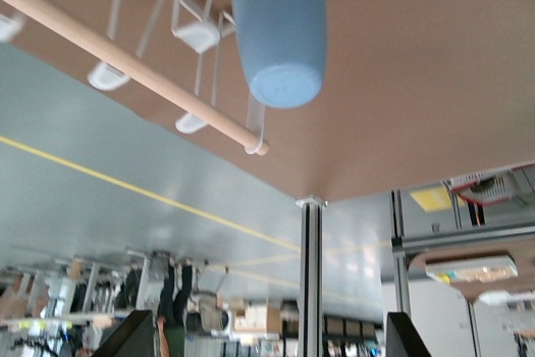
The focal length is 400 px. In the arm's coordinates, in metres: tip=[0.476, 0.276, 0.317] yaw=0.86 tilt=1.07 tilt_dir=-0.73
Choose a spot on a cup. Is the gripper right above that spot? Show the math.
Cup: pixel (280, 20)
Going straight down, the gripper lands: above the image
Offset right in the image: about -0.005 m
Offset up in the image: about -0.040 m
Image right, in the arm's axes = (cos(yaw), sin(yaw)) = (cos(0.86), sin(0.86)) = (0.652, 0.758)
Image up, in the arm's axes = (-sin(yaw), cos(yaw)) = (-0.758, 0.652)
Move = offset right * image right + offset up * image up = -0.005 * (0.652, 0.758) + (-0.040) * (-0.758, 0.652) = (0.027, -0.030) m
Goal = tip + move = (0.476, 0.276) + (0.027, -0.030) = (0.503, 0.246) m
Length of the move = sqrt(0.027^2 + (-0.030)^2) = 0.040 m
Lined up (within 0.02 m)? 0.040 >= 0.02, so no
